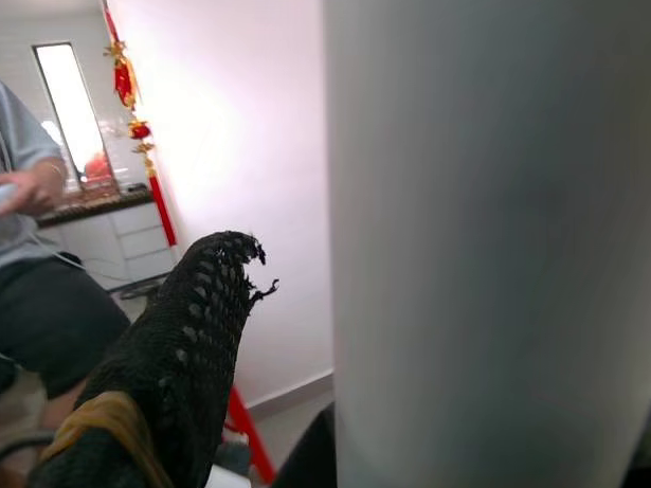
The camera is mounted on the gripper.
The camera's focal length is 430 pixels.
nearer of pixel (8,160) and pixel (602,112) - Pixel (602,112).
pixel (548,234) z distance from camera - 3 in.
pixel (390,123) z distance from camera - 4 in.
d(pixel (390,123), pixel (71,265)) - 38 in.
